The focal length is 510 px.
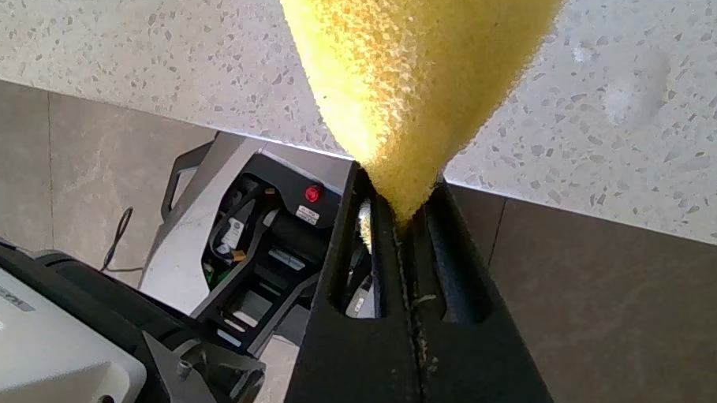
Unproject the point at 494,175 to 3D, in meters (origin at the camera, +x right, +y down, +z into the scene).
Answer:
(0.056, -0.011, 0.213)

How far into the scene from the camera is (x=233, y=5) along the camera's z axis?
0.734 feet

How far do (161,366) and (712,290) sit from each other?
3.348ft

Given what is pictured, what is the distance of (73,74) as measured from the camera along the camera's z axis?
0.26m

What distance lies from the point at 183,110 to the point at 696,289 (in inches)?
41.37

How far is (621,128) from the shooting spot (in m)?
0.19

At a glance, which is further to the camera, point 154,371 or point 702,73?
point 154,371

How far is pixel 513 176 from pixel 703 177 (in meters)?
0.07

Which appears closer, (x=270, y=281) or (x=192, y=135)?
(x=270, y=281)

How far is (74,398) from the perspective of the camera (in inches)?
11.27

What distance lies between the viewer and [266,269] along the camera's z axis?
942 mm

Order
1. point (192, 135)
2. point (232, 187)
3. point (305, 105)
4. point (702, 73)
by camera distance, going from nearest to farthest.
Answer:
point (702, 73) → point (305, 105) → point (232, 187) → point (192, 135)

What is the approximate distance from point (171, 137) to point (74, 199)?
0.37 metres

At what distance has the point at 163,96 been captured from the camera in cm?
24.6

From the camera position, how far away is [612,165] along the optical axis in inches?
7.83

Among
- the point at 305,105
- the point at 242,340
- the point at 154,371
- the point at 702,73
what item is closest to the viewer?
the point at 702,73

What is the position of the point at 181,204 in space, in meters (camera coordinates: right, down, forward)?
(-0.355, 0.007, 1.007)

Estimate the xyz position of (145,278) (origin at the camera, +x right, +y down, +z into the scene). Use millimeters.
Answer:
(-447, 163, 1056)

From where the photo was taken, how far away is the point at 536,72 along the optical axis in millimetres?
198

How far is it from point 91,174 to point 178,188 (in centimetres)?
48.9

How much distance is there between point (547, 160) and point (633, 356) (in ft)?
3.27

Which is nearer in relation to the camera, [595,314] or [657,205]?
[657,205]

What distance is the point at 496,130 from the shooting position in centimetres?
20.8
